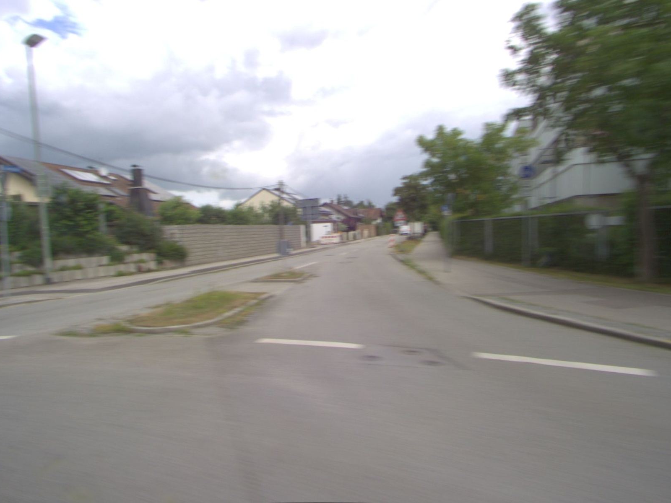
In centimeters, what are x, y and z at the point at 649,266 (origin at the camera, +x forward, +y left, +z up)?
(937, -691, -32)

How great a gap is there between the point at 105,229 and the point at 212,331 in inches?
547

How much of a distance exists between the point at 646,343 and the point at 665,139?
3.82 m

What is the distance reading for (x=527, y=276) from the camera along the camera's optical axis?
12.4 metres

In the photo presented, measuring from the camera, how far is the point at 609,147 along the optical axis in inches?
383

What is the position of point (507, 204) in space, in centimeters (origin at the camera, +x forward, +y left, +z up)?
(1775, -723, 188)

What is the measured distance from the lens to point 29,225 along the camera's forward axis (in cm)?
1508

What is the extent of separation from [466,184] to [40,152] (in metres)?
17.0

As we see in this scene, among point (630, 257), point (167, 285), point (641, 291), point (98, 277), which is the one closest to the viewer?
point (641, 291)

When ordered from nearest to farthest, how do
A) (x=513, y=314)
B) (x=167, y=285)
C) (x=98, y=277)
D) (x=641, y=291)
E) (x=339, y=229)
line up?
(x=513, y=314), (x=641, y=291), (x=167, y=285), (x=98, y=277), (x=339, y=229)

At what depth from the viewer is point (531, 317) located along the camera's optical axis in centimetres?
742

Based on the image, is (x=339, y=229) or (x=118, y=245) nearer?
(x=118, y=245)

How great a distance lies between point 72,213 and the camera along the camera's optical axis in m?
16.2

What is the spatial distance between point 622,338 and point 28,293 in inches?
579

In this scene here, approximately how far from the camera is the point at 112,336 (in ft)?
22.0

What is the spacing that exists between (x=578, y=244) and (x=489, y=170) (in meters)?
7.25

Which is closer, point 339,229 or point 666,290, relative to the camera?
point 666,290

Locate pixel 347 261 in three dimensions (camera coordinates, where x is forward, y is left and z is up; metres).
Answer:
(22.59, -0.65, -0.54)

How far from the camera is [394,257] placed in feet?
79.3

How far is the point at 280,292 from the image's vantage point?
11.7 metres

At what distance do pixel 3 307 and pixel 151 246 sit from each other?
9611 mm

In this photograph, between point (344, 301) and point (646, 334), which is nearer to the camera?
point (646, 334)

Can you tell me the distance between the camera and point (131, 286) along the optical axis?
45.3 ft
